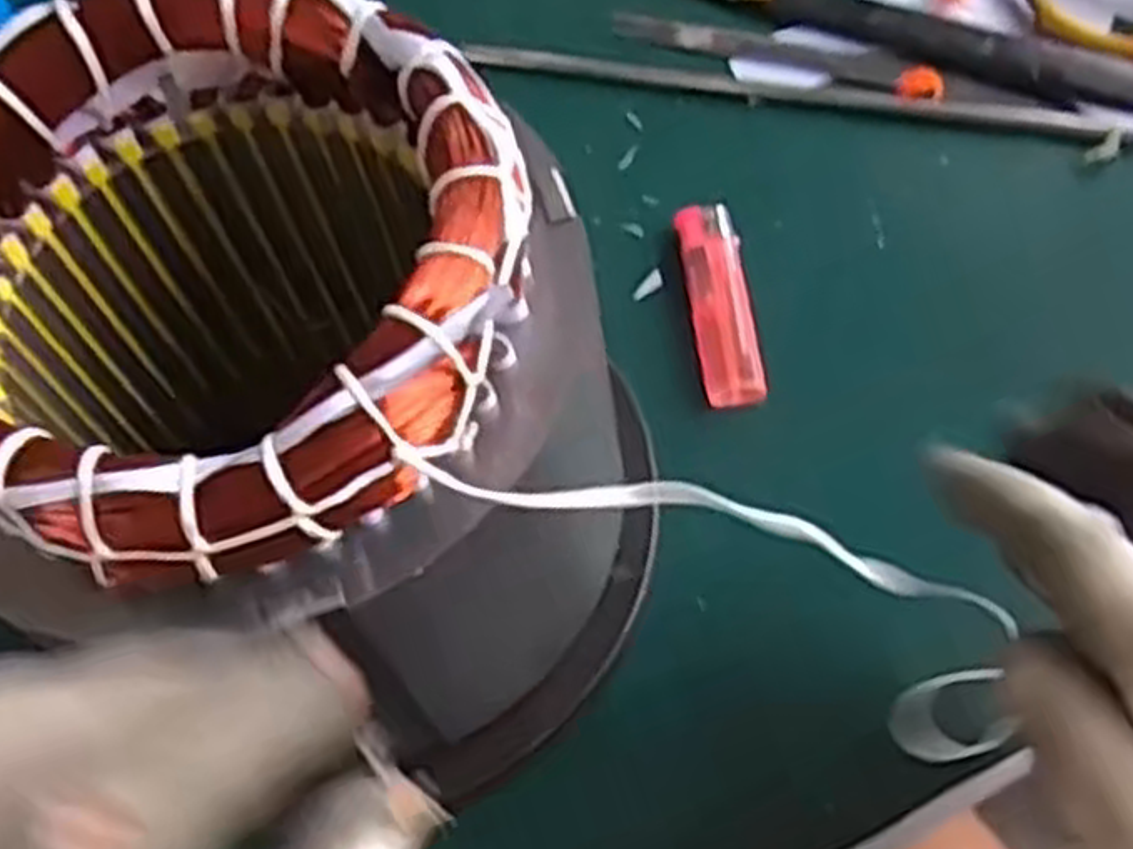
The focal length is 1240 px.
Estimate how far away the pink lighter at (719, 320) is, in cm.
42.9
